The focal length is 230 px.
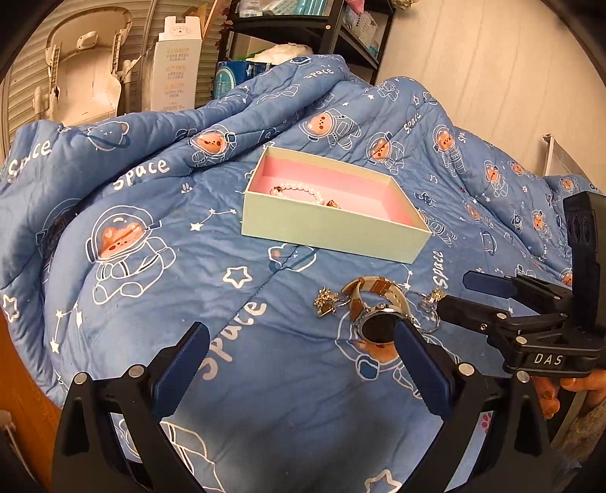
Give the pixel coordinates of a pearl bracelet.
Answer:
(299,191)

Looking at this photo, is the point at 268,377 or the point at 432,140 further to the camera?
the point at 432,140

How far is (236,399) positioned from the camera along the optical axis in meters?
0.109

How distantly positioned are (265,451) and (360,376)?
0.080 meters

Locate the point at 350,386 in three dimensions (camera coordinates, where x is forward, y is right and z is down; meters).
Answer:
(0.132, 0.031, 0.085)

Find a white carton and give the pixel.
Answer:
[175, 72]

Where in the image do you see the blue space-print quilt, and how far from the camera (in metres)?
[151,265], 0.156 metres

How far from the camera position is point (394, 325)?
0.159 m

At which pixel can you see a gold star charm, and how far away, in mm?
(325, 301), 178 mm

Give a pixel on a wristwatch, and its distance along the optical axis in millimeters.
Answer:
(378, 322), 159 millimeters

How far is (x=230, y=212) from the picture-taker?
0.791 ft

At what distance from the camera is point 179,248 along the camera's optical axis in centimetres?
17.9

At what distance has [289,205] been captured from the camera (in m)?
0.205

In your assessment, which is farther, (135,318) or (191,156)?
(191,156)

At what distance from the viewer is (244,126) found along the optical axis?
0.314 m

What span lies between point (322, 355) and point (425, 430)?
0.095 metres

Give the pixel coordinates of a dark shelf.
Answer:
[303, 34]

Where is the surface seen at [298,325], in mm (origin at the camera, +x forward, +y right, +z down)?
(163, -3, 50)

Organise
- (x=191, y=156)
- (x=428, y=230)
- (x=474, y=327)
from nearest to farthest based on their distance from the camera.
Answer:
(x=474, y=327), (x=428, y=230), (x=191, y=156)

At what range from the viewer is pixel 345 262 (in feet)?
0.752

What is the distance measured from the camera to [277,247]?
0.221m

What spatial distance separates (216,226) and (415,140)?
0.473 meters

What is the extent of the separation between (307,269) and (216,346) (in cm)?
10.8
